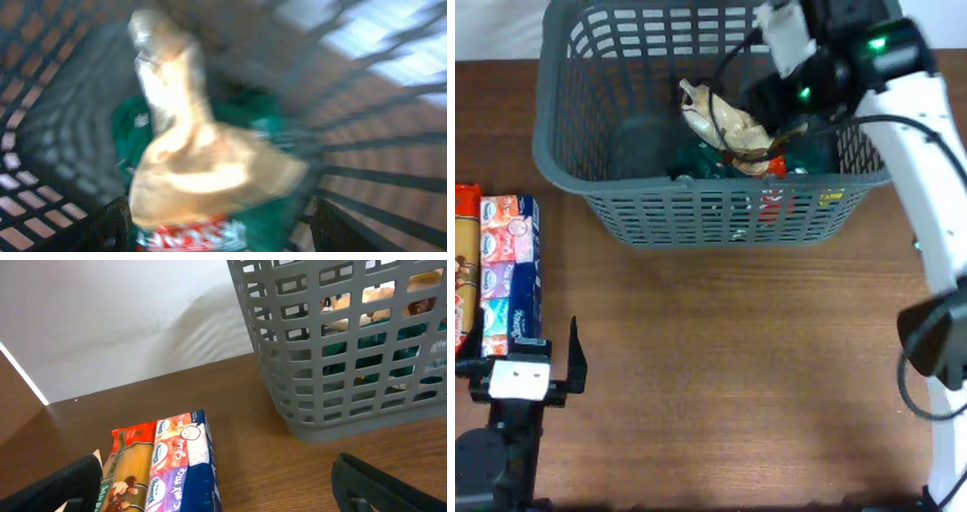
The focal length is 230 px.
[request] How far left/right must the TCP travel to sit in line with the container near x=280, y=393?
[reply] Right by 7.0 centimetres.
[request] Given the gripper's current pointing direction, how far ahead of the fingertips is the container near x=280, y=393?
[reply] 18.0 centimetres.
